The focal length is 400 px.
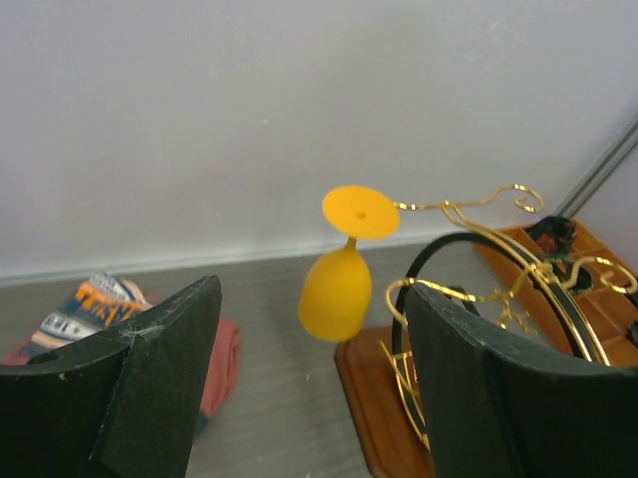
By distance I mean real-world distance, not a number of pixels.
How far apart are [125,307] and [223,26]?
35.9 cm

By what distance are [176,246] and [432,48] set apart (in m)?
0.45

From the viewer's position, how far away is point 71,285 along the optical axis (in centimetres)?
53.7

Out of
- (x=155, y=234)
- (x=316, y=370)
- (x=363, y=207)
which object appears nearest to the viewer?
(x=363, y=207)

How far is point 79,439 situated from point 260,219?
22.12 inches

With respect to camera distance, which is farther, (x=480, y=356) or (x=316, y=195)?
(x=316, y=195)

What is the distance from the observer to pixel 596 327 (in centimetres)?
66.0

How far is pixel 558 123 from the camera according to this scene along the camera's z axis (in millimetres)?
679

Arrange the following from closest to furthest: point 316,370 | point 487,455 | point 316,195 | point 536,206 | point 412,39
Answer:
point 487,455, point 412,39, point 316,370, point 316,195, point 536,206

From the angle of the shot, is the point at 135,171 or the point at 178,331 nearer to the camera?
the point at 178,331

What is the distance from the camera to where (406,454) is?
0.46 meters

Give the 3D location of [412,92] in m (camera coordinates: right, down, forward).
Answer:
(0.127, -0.200, 0.538)

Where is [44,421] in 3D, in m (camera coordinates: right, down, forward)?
(-0.039, 0.026, 0.056)

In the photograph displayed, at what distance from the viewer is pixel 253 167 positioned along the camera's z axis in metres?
0.55

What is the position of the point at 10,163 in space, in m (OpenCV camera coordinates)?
(-0.344, -0.084, 0.436)

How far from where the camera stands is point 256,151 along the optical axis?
0.53 metres

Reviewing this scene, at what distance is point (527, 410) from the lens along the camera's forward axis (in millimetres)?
64

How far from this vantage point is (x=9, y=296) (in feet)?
1.67

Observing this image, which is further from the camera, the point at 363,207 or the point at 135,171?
the point at 135,171

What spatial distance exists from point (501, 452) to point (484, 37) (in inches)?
22.15

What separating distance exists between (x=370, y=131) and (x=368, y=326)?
11.26 inches

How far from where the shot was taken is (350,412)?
493mm

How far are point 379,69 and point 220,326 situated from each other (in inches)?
15.17
